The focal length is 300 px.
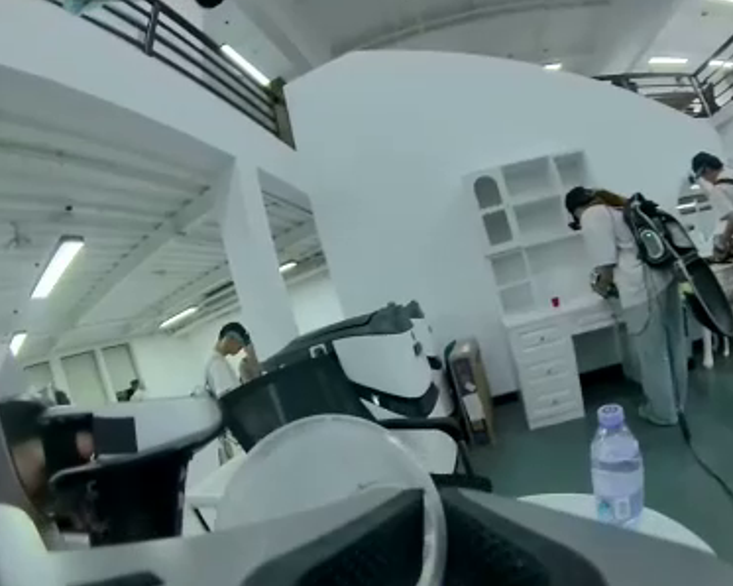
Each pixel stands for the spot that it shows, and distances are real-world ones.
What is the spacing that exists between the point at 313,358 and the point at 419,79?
257.5cm

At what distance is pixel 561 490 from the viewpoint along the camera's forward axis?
0.998 metres

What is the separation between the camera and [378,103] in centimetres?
251.3

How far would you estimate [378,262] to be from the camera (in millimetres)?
2514

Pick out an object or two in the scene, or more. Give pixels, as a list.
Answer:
- clear cup (321, 482)

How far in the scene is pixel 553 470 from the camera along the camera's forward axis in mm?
1154

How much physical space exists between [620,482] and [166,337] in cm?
692.8

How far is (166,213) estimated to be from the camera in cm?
263.9

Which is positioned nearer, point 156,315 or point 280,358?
point 280,358

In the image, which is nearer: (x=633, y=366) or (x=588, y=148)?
(x=633, y=366)

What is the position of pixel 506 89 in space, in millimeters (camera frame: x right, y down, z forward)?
(1085, -1789, 2141)

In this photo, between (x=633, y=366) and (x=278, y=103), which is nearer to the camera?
(x=633, y=366)

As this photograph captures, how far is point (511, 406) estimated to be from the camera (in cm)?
207.9

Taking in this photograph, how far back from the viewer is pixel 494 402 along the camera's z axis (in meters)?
2.200

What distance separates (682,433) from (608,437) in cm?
160.7

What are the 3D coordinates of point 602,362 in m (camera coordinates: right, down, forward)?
(1.953, 0.536, 1.922)

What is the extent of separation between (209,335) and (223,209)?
4.591m

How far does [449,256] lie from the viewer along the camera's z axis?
2309mm
